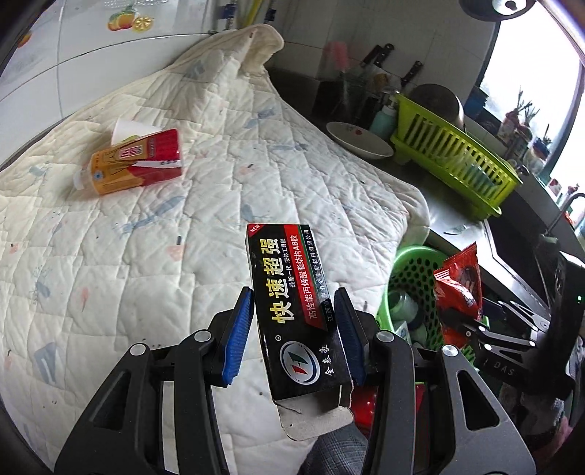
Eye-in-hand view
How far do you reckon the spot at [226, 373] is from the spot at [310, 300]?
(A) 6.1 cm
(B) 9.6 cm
A
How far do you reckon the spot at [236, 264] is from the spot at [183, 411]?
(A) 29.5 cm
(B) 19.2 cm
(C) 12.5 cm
B
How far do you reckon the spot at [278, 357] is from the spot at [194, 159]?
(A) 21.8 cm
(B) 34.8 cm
B
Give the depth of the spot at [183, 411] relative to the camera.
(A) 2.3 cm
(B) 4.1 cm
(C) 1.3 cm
B
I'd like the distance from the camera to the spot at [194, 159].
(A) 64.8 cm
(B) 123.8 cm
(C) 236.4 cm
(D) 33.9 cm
D
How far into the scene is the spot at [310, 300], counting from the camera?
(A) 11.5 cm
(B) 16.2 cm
A
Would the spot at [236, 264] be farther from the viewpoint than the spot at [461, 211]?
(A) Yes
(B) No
B
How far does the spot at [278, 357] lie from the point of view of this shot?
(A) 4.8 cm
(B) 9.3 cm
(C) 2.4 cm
B
